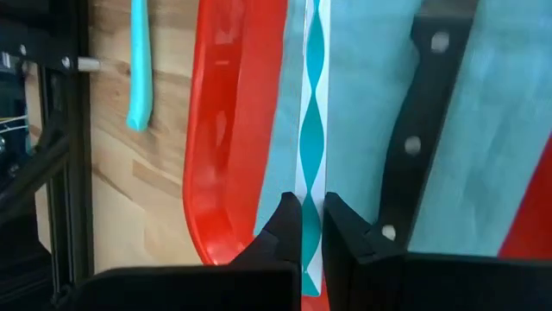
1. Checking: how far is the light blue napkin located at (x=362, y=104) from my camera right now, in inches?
5.1 inches
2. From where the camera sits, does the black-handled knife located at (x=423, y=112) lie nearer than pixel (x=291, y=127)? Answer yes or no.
Yes
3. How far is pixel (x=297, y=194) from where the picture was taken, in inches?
3.9 inches
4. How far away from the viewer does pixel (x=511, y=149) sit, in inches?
4.0 inches
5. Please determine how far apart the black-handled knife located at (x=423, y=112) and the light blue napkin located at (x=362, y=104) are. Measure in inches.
1.1 inches
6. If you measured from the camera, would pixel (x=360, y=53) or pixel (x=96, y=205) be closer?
Pixel (x=360, y=53)
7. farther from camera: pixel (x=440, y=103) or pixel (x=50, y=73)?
Pixel (x=50, y=73)
